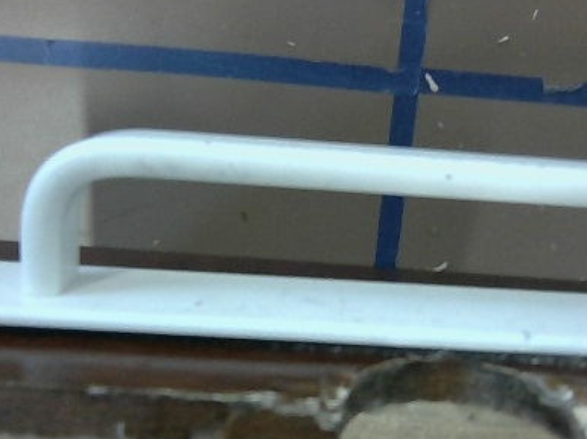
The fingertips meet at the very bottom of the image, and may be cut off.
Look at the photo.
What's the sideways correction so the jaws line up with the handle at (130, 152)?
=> It comes to 1.7 inches left.
